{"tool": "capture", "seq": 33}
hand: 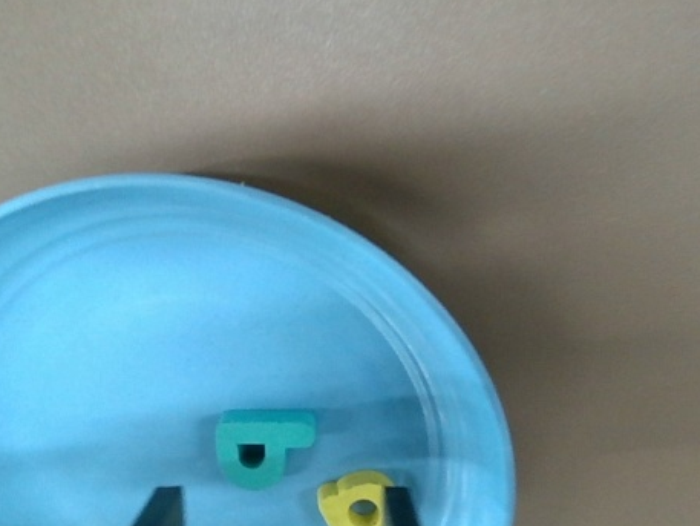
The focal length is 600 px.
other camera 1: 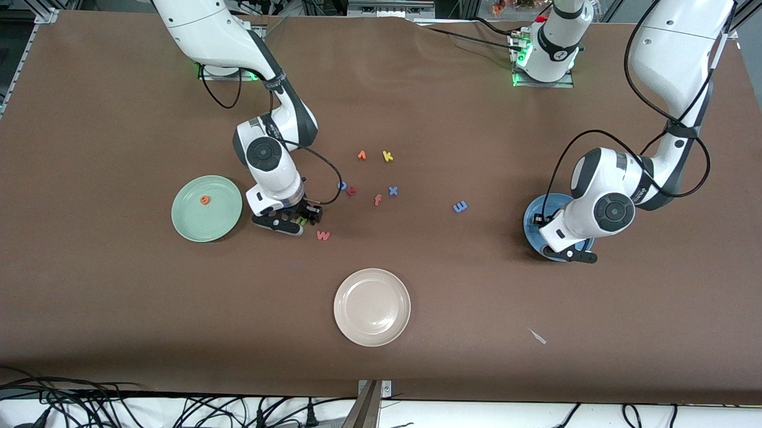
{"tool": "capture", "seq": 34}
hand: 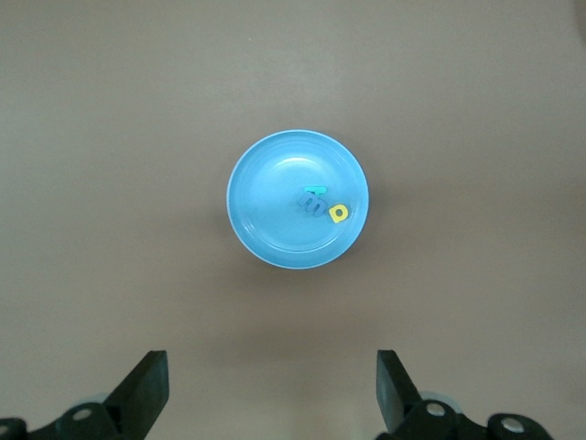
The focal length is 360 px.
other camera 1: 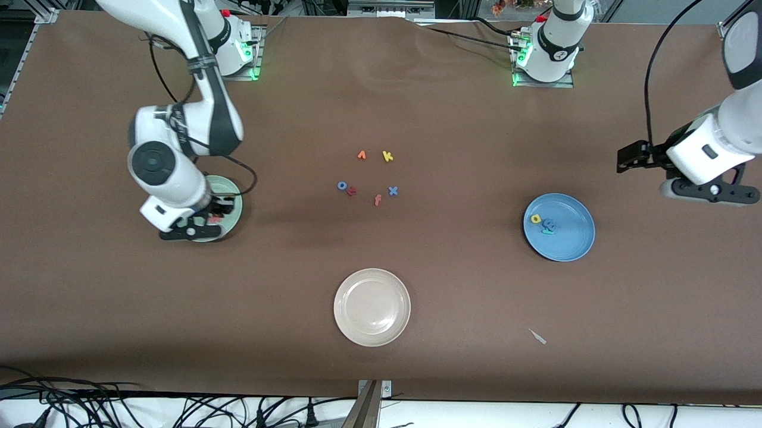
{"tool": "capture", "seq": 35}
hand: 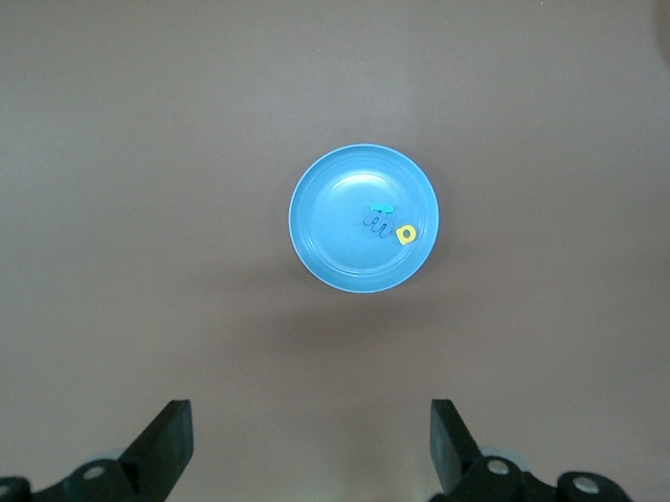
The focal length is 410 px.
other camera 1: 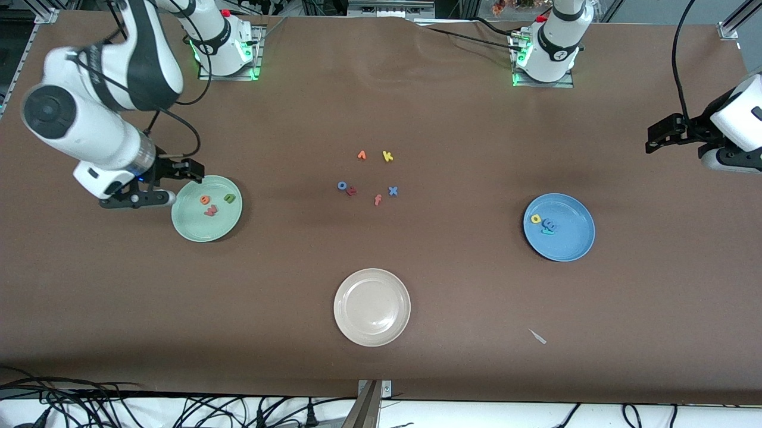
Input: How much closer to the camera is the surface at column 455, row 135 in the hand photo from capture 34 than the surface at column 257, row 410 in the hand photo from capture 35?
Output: 4.6 in
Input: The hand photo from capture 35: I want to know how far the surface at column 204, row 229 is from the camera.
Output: Around 22.1 in
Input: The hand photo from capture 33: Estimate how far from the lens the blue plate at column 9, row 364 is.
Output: Around 6.9 in
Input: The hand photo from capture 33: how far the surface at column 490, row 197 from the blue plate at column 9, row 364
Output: Around 6.0 in
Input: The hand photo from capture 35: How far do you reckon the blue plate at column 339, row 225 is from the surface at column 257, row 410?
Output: Around 12.2 in
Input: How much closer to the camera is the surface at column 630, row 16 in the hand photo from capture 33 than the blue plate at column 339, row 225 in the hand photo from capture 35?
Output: 15.5 in
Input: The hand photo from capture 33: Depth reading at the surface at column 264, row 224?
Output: Around 6.1 in
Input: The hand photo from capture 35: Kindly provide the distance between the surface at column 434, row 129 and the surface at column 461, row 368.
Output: Around 13.5 in
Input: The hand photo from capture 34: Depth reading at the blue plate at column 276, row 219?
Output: Around 20.3 in
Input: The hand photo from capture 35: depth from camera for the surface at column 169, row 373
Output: Around 23.7 in
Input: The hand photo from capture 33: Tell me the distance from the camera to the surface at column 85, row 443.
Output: Around 7.3 in
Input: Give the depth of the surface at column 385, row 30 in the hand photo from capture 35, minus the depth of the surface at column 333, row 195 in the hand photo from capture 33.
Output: 13.4 in
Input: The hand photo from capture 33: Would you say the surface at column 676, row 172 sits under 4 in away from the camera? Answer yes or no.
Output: No
